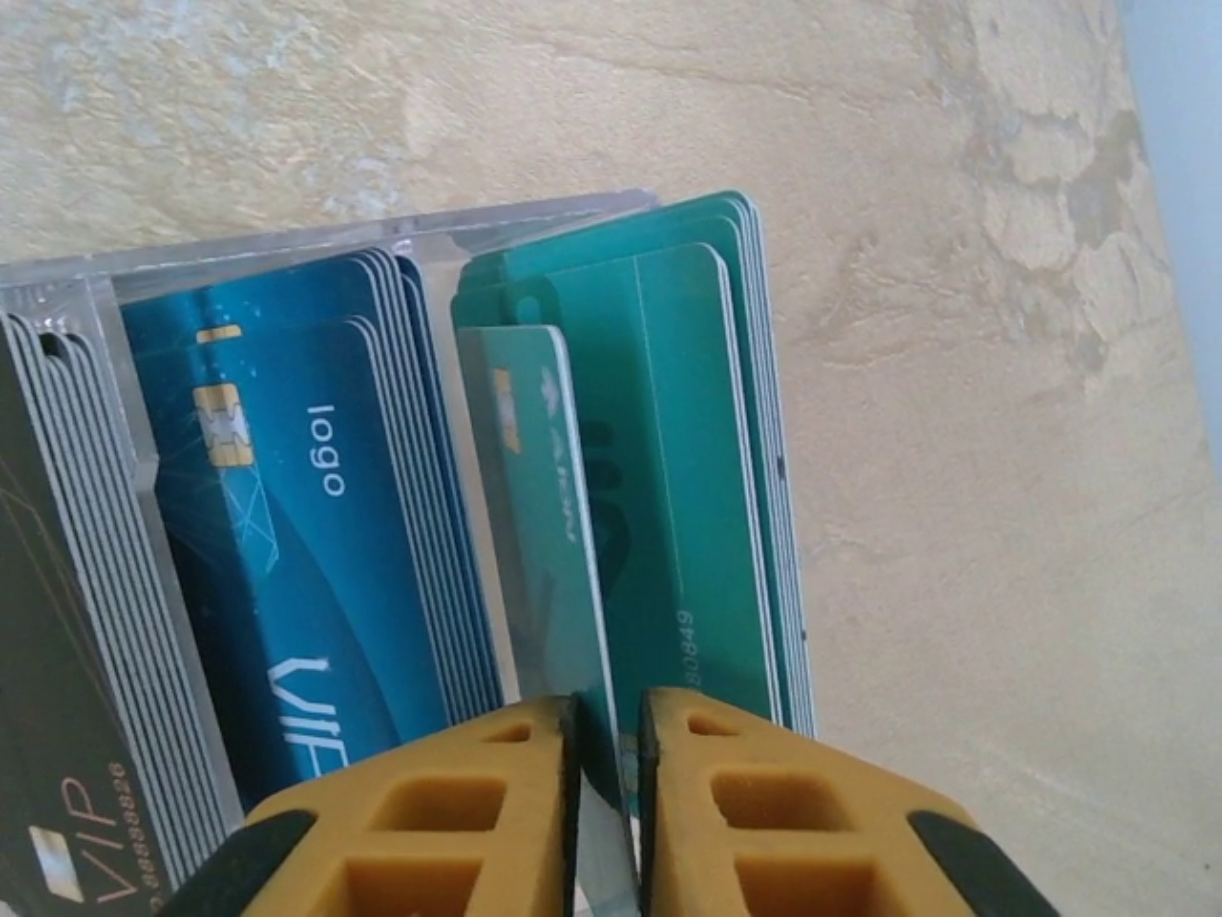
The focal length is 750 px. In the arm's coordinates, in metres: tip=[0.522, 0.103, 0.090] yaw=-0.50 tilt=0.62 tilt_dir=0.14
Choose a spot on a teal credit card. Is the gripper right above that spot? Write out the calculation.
Teal credit card: pixel (646, 319)
Going straight down, the gripper lands at: (611, 725)
Gap right in the picture ≈ 0.007 m
Gap up in the picture ≈ 0.050 m
Picture right, in the arm's axes = (cos(yaw), sin(yaw)) = (cos(-0.50), sin(-0.50)) = (0.878, -0.479)
Picture up, in the arm's axes = (-sin(yaw), cos(yaw)) = (0.479, 0.878)
Move = gap right · picture right + gap up · picture up = 0.007 · (0.878, -0.479) + 0.050 · (0.479, 0.878) = (0.030, 0.041) m
Goal = tip + move = (0.522, 0.103) + (0.030, 0.041) = (0.552, 0.144) m
Length of the move = √(0.030² + 0.041²) = 0.051 m
Lined up (within 0.02 m)? 0.051 ≥ 0.02, so no
